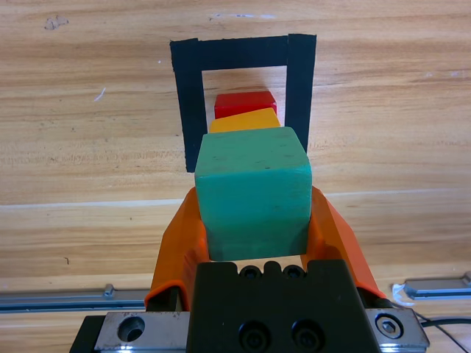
depth relative to the camera, the green cube seen at (252, 193) vs the rectangular block seen at (246, 104): farther or closer? -> closer
Which direction on screen, down or up, brings the green cube seen at (252, 193) to the rectangular block seen at (246, 104)? -> up
Is the green cube seen at (252, 193) narrow enough to grasp if the fingers open to 7 cm? -> Yep
